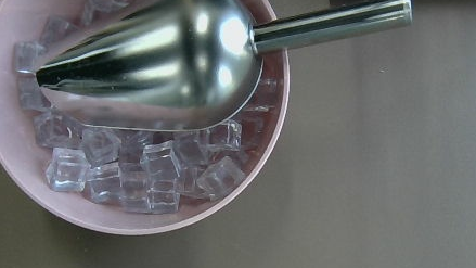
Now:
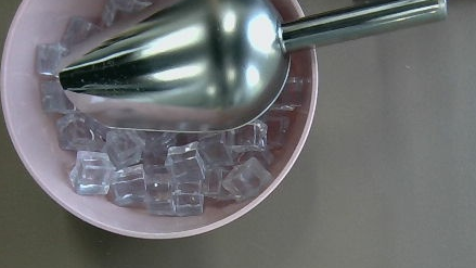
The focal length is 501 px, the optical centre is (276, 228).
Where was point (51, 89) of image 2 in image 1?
[28, 87]
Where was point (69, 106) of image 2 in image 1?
[46, 104]
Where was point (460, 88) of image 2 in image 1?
[433, 92]
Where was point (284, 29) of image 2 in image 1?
[256, 32]
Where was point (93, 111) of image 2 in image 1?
[70, 109]
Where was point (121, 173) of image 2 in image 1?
[98, 170]
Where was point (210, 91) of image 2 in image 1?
[184, 91]
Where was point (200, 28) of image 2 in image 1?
[173, 29]
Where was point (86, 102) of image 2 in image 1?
[63, 100]
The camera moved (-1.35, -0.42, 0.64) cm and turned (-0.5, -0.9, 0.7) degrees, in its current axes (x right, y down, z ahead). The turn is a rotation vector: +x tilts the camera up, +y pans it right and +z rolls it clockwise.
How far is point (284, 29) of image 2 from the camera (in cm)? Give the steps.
Match in image 1: (256, 32)
Lens distortion: small
Without the rotation = (256, 32) rotated by (0.5, 0.9, -0.7) degrees = (261, 27)
Parallax in x = 261 - 284 = -23 px
Pixels from centre = 261 - 276 = -15 px
Depth = (focal length × move right - pixels from centre × move ahead) / parallax = (501 × (-1.35) - (-15) × 0.64) / (-23) = (-676.35 - (-9.6)) / (-23) = -666.75 / (-23) = 29.0 cm
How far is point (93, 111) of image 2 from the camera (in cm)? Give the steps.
Match in image 1: (70, 109)
Lens distortion: small
Without the rotation = (70, 109) rotated by (0.5, 0.9, -0.7) degrees = (77, 108)
Parallax in x = 77 - 93 = -16 px
Pixels from centre = 77 - 276 = -199 px
Depth = (focal length × move right - pixels from centre × move ahead) / parallax = (501 × (-1.35) - (-199) × 0.64) / (-16) = (-676.35 - (-127.36)) / (-16) = -548.99 / (-16) = 34.3 cm
